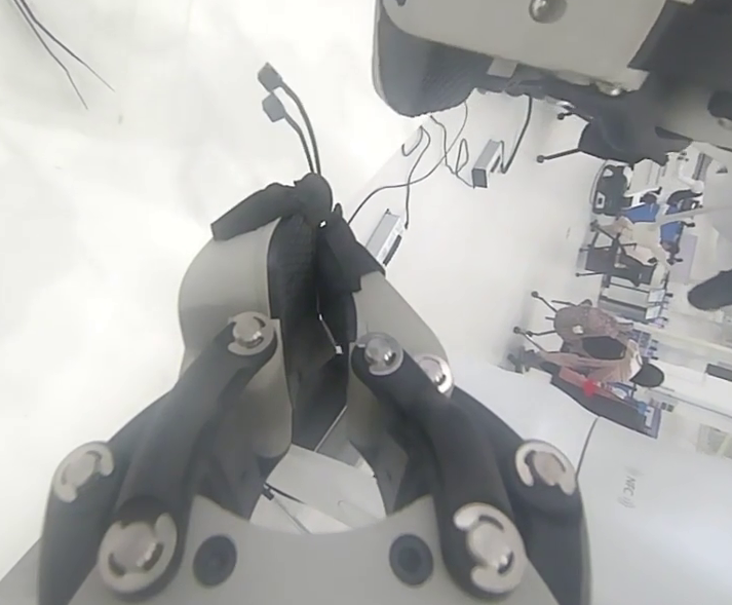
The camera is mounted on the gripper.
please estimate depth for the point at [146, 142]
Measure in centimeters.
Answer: About 23.1cm.
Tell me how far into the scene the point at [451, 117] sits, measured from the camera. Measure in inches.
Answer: 81.1in from the camera.
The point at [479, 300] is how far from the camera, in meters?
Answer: About 3.212m.
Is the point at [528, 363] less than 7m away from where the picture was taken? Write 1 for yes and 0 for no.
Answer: 1
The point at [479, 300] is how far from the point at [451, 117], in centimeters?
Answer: I'd say 146.2cm.
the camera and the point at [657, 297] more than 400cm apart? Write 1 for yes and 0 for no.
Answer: 1
